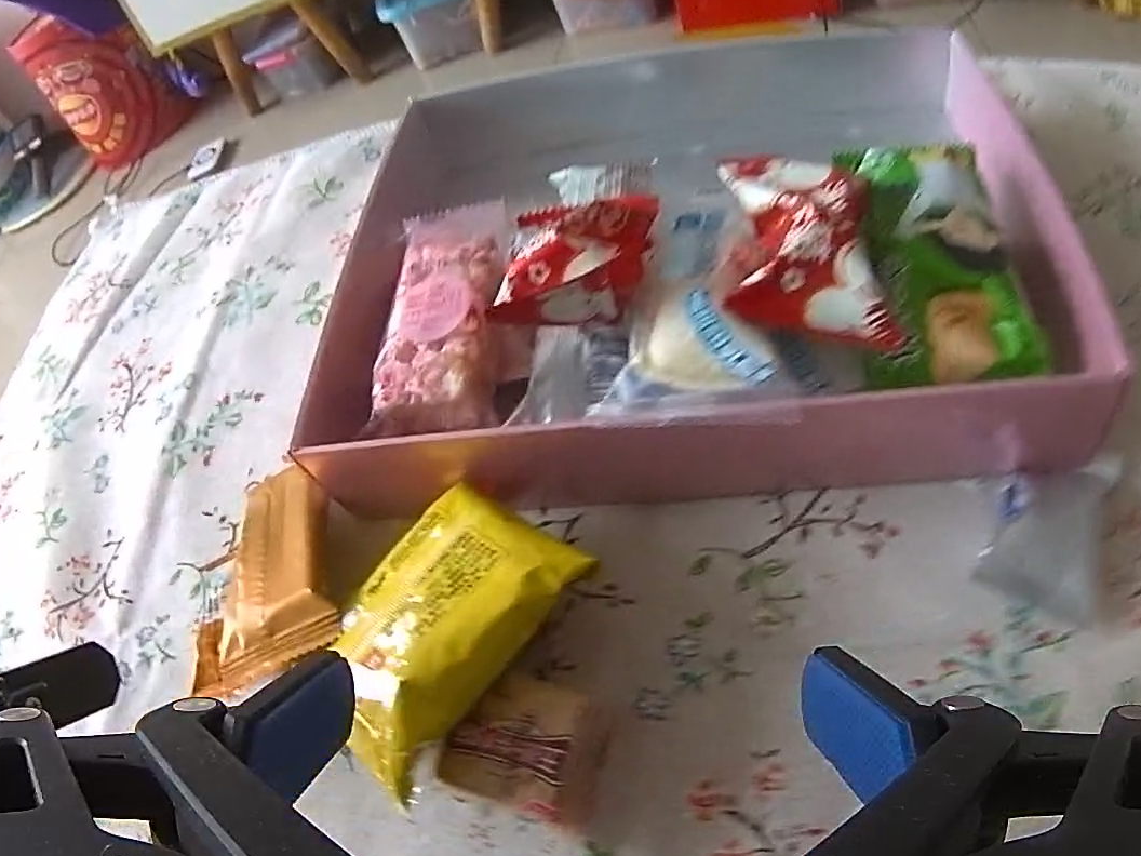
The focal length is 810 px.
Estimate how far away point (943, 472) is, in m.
0.22
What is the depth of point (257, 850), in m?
0.06
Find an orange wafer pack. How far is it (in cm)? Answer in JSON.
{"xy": [282, 575], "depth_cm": 23.0}
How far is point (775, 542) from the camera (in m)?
0.23
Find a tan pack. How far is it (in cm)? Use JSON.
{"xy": [531, 737], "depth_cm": 19.6}
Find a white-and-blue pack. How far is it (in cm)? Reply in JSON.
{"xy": [709, 348], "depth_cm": 20.9}
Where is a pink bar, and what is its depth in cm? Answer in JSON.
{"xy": [441, 326], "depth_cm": 25.0}
